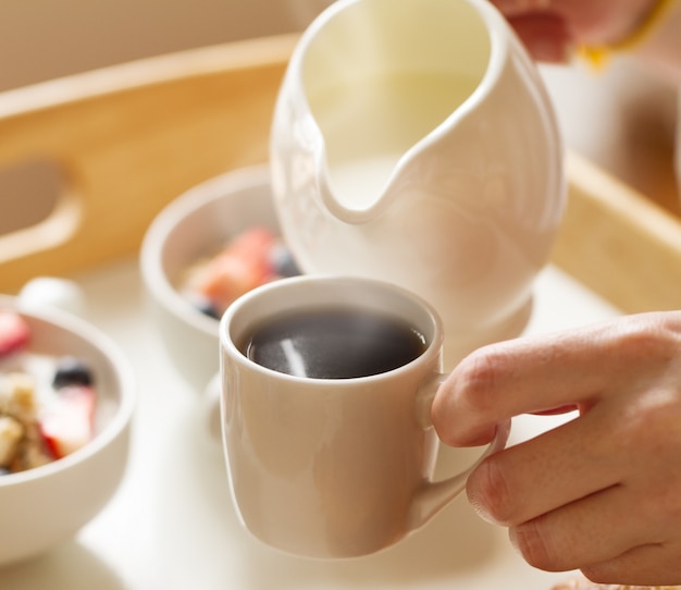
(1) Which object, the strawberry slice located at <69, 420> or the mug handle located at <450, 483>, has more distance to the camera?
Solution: strawberry slice
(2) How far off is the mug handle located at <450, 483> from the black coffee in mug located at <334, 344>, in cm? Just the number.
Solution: 5.4
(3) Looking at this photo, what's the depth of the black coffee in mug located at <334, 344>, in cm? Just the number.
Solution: 47.4
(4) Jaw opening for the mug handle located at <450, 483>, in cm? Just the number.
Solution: 2.4
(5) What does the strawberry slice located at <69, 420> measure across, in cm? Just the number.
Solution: 1.8
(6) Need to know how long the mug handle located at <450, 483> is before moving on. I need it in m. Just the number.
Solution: 0.044
